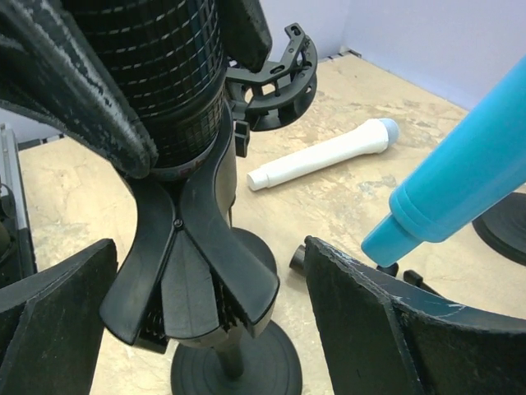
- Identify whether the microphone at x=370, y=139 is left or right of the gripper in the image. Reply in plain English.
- The side of the gripper that the microphone at x=370, y=139 is on is the right.
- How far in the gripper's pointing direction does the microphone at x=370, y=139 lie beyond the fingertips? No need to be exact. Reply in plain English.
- Along the tool axis, the microphone at x=370, y=139 sits beyond the tool tip by 13 inches.
